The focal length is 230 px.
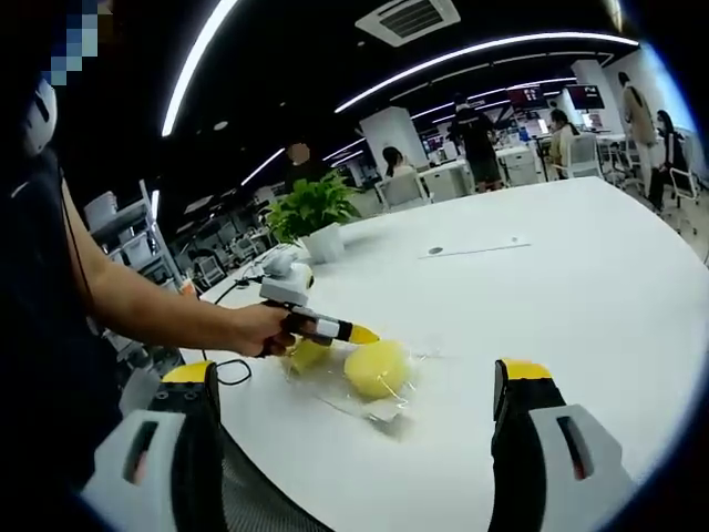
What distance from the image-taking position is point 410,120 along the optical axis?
4.73 metres

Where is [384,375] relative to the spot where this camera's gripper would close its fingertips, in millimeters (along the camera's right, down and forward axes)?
(21, 73, 116)

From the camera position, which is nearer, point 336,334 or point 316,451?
point 316,451

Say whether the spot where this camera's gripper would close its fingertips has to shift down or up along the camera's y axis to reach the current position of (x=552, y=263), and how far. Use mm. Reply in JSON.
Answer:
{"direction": "up", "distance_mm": 54}

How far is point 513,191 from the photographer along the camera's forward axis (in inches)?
31.50

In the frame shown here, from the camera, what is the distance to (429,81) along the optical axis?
11.909 ft

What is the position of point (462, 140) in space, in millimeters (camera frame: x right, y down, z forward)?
(1199, -1394, 2196)

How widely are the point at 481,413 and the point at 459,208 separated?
2.721 ft

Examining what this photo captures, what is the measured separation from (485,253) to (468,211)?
15.22 inches

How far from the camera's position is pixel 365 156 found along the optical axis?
17.244 feet

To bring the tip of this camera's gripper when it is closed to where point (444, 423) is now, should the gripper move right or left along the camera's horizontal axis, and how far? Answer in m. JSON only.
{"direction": "right", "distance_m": 0.080}

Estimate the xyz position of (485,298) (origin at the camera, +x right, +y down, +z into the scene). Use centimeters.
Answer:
(21.3, 5.9, 34.1)

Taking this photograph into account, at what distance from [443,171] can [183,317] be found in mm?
3200

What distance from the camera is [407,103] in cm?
460.0

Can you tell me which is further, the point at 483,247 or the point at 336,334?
the point at 483,247

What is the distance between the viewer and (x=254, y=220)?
18.089 feet

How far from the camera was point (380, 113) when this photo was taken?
14.934 feet

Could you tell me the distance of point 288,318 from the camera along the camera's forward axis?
0.984ft

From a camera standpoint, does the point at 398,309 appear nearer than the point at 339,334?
No

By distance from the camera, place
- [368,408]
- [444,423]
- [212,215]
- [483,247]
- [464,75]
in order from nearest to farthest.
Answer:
[444,423], [368,408], [483,247], [464,75], [212,215]

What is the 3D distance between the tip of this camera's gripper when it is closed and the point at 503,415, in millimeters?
79

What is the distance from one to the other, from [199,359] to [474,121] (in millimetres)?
2932

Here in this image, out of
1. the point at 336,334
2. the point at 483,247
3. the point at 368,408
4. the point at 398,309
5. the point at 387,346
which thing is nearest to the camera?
the point at 368,408

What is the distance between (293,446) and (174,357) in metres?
2.46

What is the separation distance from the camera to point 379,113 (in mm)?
4559

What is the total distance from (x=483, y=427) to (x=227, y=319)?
33.8cm

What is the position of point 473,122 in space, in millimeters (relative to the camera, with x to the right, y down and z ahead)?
(1285, -1547, 2000)
